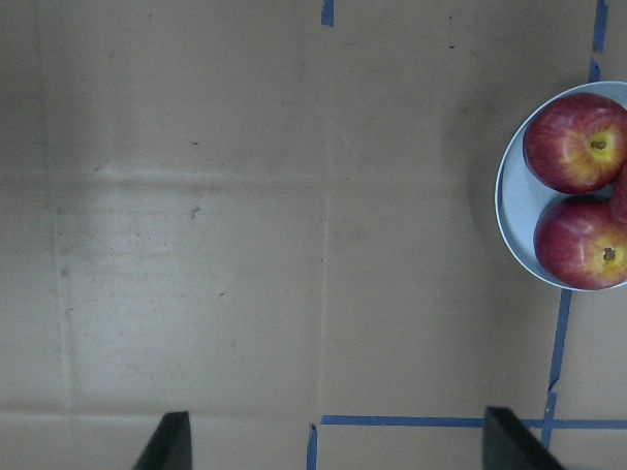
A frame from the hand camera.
Left of the end effector or right of it, where's the plate at (514, 207)? Answer in a sentence.
Answer: That's right.
wrist view, fingers at the plate at (514, 207), up or down? Tell me briefly.
Answer: Direction: up.
